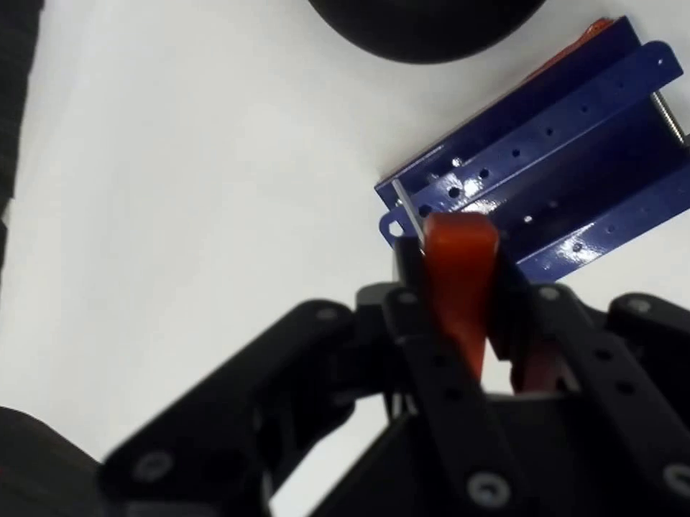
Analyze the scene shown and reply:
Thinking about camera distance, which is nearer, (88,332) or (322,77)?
(322,77)

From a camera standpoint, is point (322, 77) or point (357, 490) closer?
point (357, 490)

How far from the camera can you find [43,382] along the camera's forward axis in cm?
51.9

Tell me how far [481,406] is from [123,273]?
424mm

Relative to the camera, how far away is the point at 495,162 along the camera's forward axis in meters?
0.300

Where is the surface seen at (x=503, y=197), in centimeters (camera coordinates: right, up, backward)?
(10.0, 3.9, -32.8)

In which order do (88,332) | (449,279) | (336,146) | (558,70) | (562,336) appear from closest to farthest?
(562,336), (449,279), (558,70), (336,146), (88,332)

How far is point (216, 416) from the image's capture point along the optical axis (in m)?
0.090

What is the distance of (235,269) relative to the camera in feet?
1.399

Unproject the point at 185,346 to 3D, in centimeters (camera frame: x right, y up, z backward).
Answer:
(-13.7, -7.6, -46.1)

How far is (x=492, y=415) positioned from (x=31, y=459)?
206.3 cm

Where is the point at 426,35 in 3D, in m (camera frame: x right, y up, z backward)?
(0.049, 0.135, -0.316)

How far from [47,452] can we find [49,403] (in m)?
1.451

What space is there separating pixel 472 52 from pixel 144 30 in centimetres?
23.4

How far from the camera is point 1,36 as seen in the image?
1.369 metres

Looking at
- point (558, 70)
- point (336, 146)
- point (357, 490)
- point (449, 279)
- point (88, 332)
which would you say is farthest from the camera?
point (88, 332)

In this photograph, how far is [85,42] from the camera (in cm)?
40.1

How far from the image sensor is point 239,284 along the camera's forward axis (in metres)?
0.429

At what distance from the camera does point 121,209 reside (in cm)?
43.5

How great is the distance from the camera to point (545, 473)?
79 mm

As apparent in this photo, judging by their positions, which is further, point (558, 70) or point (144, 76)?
point (144, 76)

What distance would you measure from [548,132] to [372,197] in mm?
131

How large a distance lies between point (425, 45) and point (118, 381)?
39.2 cm
